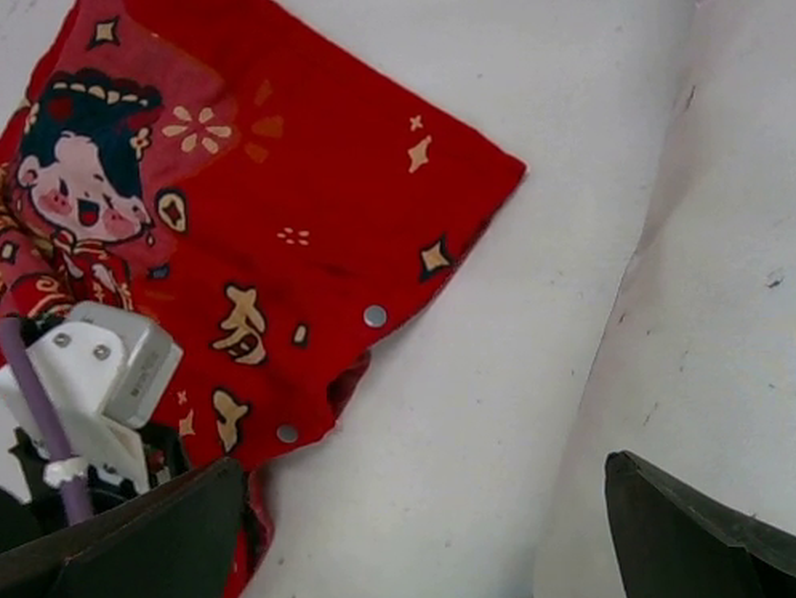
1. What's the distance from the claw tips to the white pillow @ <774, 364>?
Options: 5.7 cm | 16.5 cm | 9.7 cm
9.7 cm
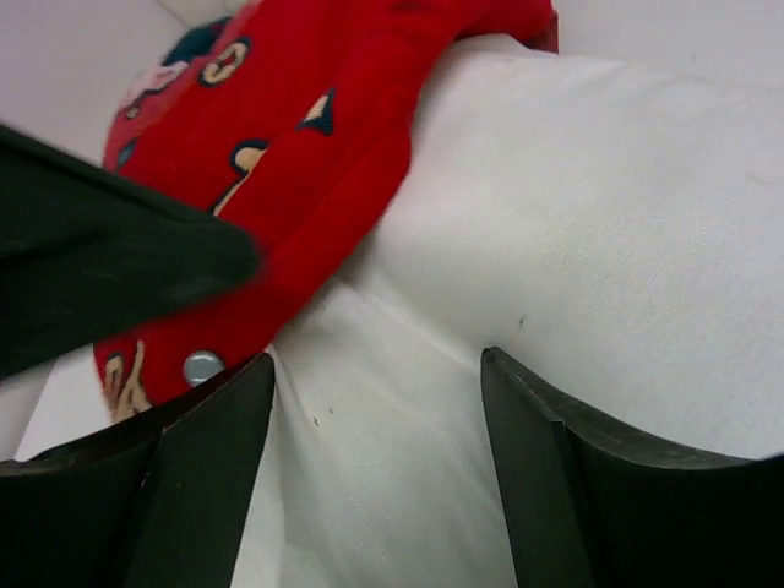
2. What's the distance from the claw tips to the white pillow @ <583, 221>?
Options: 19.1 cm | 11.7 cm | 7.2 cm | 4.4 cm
7.2 cm
